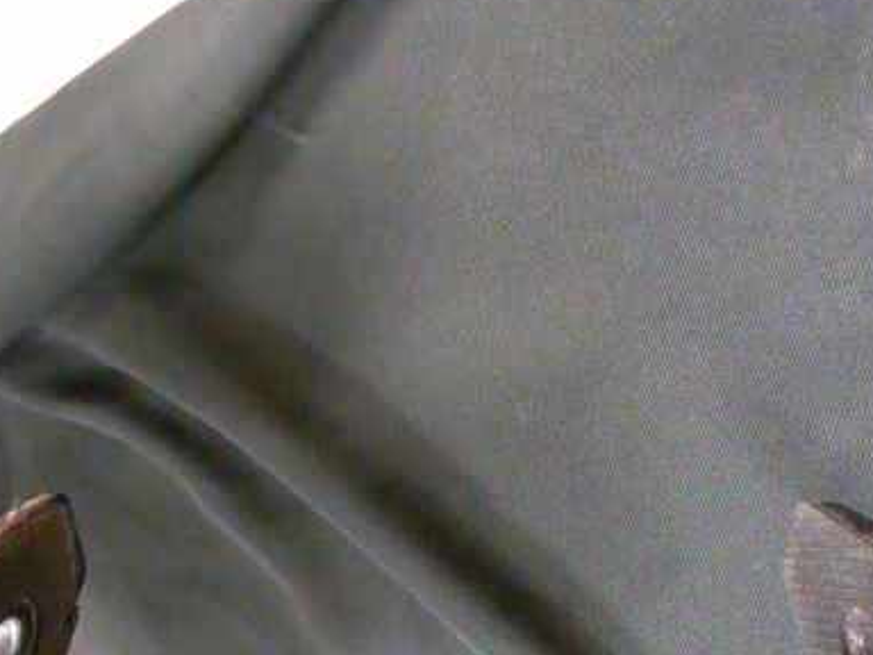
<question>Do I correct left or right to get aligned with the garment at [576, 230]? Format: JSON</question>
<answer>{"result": "right"}</answer>
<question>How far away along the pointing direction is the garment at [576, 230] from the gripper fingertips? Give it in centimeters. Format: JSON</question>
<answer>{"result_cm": 9.3}</answer>
